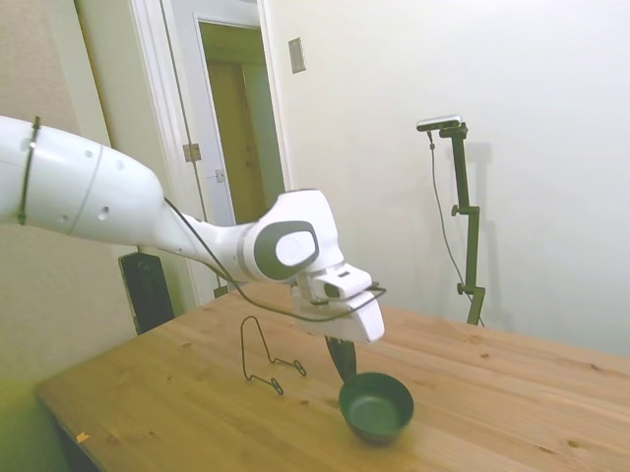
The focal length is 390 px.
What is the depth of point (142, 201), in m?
0.436
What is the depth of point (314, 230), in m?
0.594
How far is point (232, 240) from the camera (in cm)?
60.0
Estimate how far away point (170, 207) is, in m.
0.562
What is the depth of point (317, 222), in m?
0.610
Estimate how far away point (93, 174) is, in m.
0.400
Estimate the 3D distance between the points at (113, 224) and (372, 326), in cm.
37.9
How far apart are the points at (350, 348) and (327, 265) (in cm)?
15.9
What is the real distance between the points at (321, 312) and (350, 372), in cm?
11.6
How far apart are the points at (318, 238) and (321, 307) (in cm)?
13.0
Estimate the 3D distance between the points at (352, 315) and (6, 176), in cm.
45.6
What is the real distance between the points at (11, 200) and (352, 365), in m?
0.533
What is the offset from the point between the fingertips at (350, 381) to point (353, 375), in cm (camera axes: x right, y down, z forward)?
0.4, -1.4, -0.9
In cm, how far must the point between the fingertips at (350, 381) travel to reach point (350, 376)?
1.9
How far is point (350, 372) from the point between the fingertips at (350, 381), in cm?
2.5
